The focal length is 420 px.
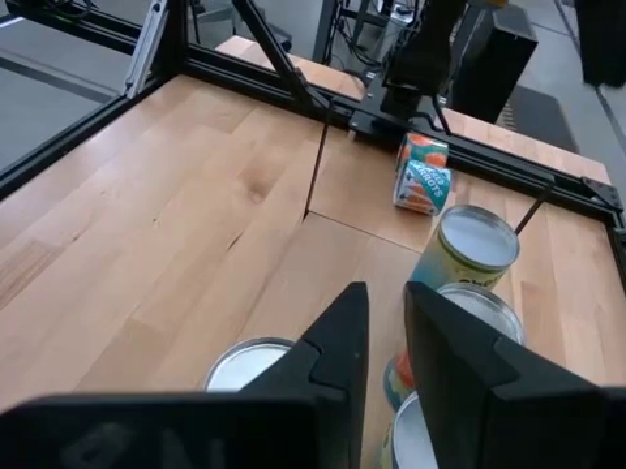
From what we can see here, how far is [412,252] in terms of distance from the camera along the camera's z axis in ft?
1.44

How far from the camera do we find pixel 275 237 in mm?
478

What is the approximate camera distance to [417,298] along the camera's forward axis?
0.298 feet

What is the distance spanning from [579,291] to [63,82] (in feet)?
7.18

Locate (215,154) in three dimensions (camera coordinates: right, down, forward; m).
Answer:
(-0.125, -0.104, 0.560)

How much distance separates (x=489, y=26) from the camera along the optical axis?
2.22 meters

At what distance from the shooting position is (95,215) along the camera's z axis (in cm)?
45.7

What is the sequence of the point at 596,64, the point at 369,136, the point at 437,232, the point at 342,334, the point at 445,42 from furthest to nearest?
the point at 369,136, the point at 445,42, the point at 437,232, the point at 596,64, the point at 342,334

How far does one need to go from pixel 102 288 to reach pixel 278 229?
18.3 cm

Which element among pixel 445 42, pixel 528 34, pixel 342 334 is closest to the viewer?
pixel 342 334

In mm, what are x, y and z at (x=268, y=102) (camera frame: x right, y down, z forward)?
(-69, -207, 669)

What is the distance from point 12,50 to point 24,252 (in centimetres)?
219.1

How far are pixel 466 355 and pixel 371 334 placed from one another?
30.6 cm

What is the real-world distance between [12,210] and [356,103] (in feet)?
1.52

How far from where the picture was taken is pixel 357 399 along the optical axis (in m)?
0.07

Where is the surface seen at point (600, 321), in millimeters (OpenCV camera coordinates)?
(346, 104, 477)

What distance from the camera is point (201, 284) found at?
0.42 meters

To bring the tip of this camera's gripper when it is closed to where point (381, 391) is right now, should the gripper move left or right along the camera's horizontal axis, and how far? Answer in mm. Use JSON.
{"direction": "right", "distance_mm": 35}

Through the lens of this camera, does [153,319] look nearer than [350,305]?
No

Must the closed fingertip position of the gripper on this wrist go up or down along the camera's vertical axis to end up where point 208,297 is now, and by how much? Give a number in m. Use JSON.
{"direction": "down", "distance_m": 0.041}

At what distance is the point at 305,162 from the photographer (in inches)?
22.98

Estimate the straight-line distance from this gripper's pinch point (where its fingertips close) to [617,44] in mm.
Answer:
227

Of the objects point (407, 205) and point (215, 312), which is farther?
point (407, 205)

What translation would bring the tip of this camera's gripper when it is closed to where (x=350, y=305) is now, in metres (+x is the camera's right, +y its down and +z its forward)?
(-0.012, -0.004, -0.020)

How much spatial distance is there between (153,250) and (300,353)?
40.2 cm

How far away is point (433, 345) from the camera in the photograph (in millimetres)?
79

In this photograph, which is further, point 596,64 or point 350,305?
point 596,64
